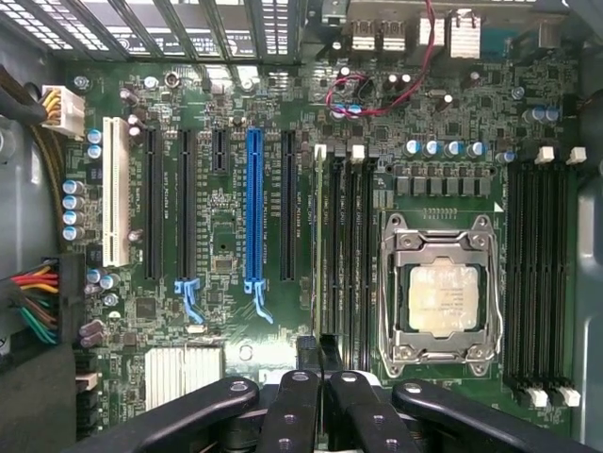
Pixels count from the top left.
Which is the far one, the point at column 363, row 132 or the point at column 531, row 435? point at column 363, row 132
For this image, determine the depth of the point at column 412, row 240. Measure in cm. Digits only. 22.9
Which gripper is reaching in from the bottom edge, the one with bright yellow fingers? The gripper is black, not yellow.
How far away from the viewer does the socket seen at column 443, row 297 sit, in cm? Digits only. 22.9
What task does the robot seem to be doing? Installing or removing a memory module.
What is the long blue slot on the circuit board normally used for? It is used to plug in an expansion card, such as a graphics card.
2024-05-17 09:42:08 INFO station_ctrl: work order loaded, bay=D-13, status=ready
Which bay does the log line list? The log line lists bay D-13.
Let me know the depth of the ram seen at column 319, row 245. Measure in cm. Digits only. 22.7
